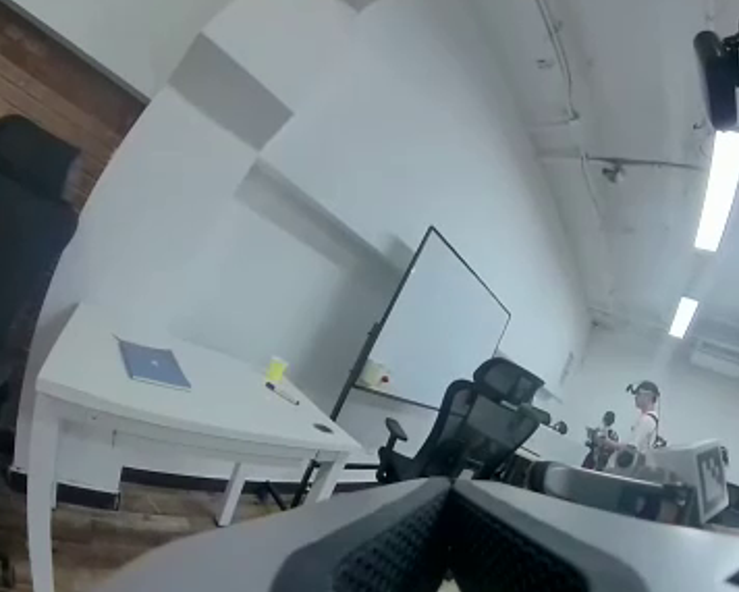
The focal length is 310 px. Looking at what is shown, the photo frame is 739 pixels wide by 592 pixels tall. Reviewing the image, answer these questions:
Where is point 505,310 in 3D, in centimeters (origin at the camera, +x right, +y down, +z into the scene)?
(102.5, 9.8, 222.2)

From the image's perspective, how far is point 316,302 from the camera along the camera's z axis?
1.61 m

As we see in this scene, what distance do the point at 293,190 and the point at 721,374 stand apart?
5.91m

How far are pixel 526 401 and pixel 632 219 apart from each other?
103.38 inches

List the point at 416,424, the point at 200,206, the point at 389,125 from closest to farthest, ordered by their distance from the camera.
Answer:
1. the point at 200,206
2. the point at 389,125
3. the point at 416,424

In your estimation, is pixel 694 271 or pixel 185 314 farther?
pixel 694 271

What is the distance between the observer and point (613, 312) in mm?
3914

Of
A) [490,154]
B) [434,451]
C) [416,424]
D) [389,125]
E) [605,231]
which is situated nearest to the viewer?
[434,451]

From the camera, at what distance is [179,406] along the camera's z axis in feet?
2.05

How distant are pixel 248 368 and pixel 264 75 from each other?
1.00 metres

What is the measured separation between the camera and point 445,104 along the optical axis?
1.66 m

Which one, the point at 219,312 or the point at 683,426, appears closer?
the point at 219,312

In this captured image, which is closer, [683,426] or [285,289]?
[285,289]

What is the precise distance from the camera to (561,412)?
4.31 meters

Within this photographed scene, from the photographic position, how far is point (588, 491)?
14.4 cm

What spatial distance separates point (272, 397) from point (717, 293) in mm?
4547

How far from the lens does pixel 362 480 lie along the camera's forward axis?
6.333ft

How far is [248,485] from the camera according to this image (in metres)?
1.51

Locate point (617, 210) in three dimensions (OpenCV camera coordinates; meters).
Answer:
(2.412, -0.940, 2.481)

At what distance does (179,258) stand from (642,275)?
4.42m

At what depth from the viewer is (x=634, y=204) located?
7.478 ft

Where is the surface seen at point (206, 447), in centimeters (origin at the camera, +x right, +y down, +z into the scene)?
(-37.1, 31.8, 63.1)

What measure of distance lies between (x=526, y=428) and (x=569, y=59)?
2334mm
